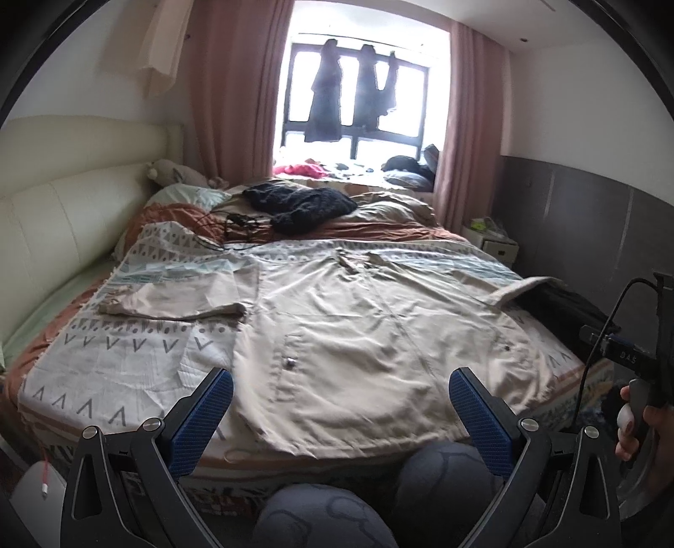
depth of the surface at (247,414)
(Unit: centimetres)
Roughly 29.0 cm.
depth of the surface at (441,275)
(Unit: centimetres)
Roughly 84.7 cm.
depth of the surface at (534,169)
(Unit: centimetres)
Roughly 143.7 cm.
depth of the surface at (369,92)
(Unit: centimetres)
Roughly 174.2 cm.
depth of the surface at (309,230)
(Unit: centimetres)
Roughly 111.2 cm.
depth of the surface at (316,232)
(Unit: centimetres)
Roughly 112.4 cm.
